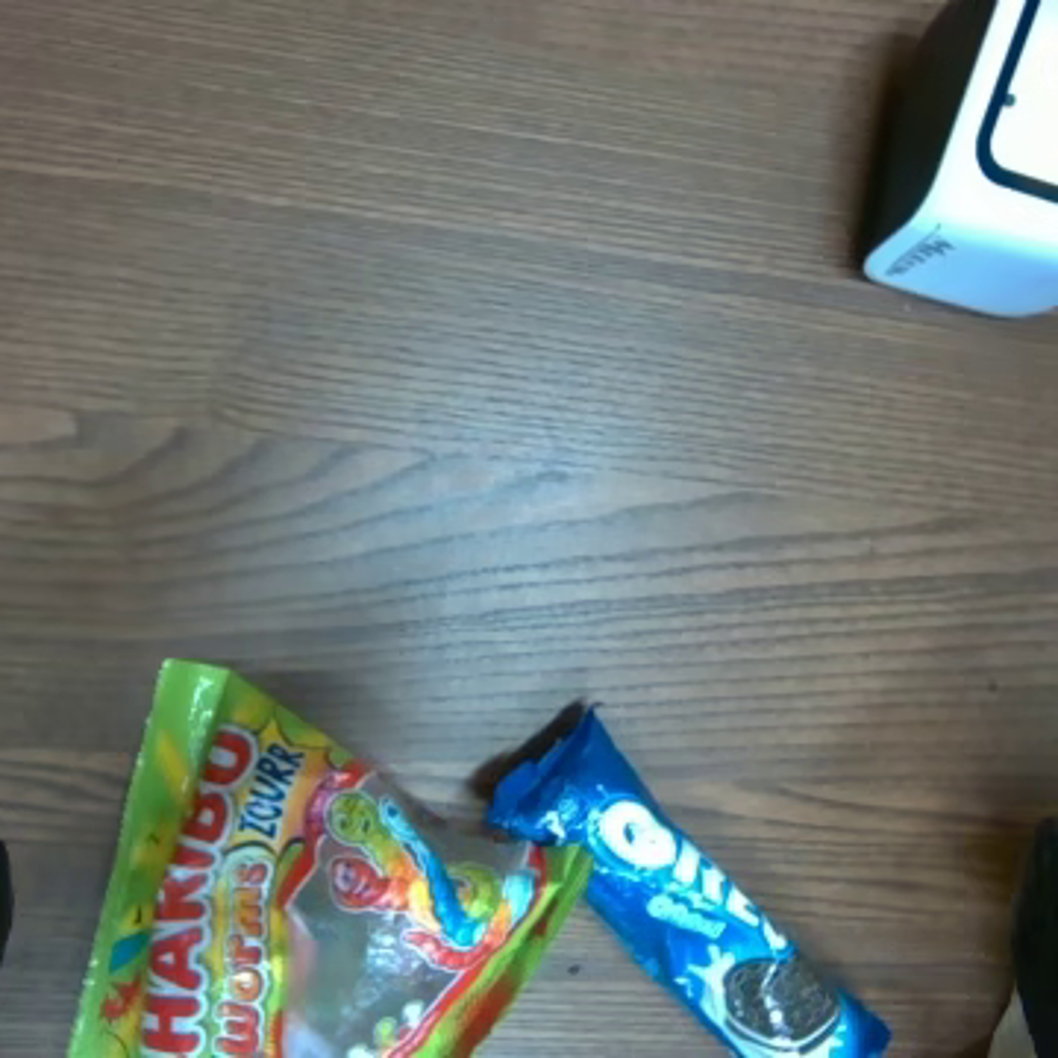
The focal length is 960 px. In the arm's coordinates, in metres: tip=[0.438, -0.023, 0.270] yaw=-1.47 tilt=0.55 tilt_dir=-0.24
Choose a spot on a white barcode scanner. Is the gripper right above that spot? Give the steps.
White barcode scanner: pixel (1053, 83)
Going straight down, the gripper lands at: (345, 664)
Error right in the image: about 0.245 m
Error up in the image: about 0.215 m
Image right, in the arm's axes = (cos(yaw), sin(yaw)) = (cos(-1.47), sin(-1.47)) = (0.101, -0.995)
Image up, in the arm's axes = (-sin(yaw), cos(yaw)) = (0.995, 0.101)
Move = error right * image right + error up * image up = 0.245 * (0.101, -0.995) + 0.215 * (0.995, 0.101) = (0.239, -0.222) m
Goal = tip + move = (0.438, -0.023) + (0.239, -0.222) = (0.677, -0.245) m
Length of the move = sqrt(0.239^2 + (-0.222)^2) = 0.326 m
Lined up (within 0.02 m)? 0.326 >= 0.02, so no
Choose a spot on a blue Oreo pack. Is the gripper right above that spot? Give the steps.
Blue Oreo pack: pixel (706, 941)
Going straight down, the gripper lands at: (345, 664)
Error right in the image: about 0.131 m
Error up in the image: about -0.100 m
Image right, in the arm's axes = (cos(yaw), sin(yaw)) = (cos(-1.47), sin(-1.47)) = (0.101, -0.995)
Image up, in the arm's axes = (-sin(yaw), cos(yaw)) = (0.995, 0.101)
Move = error right * image right + error up * image up = 0.131 * (0.101, -0.995) + (-0.100) * (0.995, 0.101) = (-0.086, -0.140) m
Goal = tip + move = (0.438, -0.023) + (-0.086, -0.140) = (0.352, -0.163) m
Length of the move = sqrt((-0.086)^2 + (-0.140)^2) = 0.164 m
Lined up (within 0.02 m)? 0.164 >= 0.02, so no
